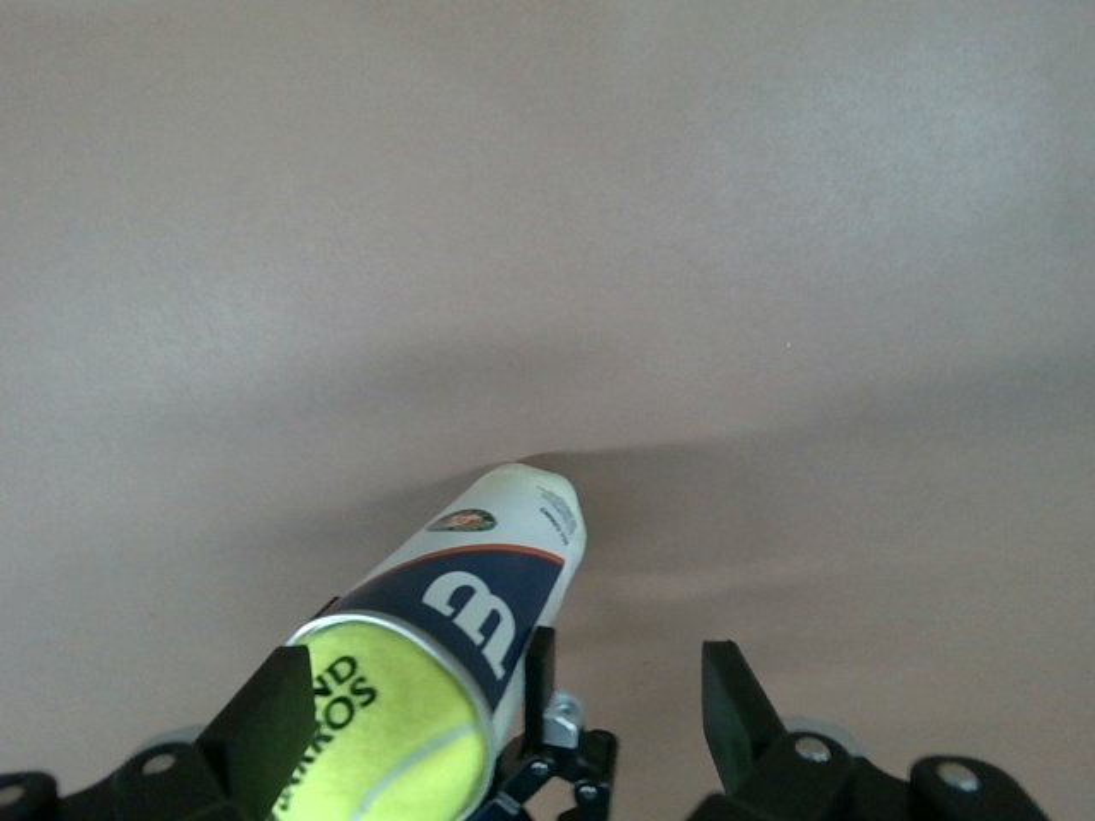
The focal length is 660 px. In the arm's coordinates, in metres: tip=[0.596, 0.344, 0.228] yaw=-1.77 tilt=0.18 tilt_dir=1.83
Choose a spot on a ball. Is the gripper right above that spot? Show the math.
Ball: at (368, 736)
Spot straight below the gripper: (594, 438)
Gap right in the picture ≈ -0.041 m
Gap up in the picture ≈ -0.033 m
Picture right, in the arm's axes = (cos(yaw), sin(yaw)) = (cos(-1.77), sin(-1.77)) = (-0.198, -0.980)
Picture up, in the arm's axes = (-sin(yaw), cos(yaw)) = (0.980, -0.198)
Move = gap right × picture right + gap up × picture up = -0.041 × (-0.198, -0.980) + (-0.033) × (0.980, -0.198) = (-0.024, 0.047) m
New position = tip + move = (0.596, 0.344) + (-0.024, 0.047) = (0.572, 0.391) m
Distance to move = √((-0.024)² + 0.047²) = 0.053 m
Lined up (within 0.02 m)? 0.053 ≥ 0.02, so no
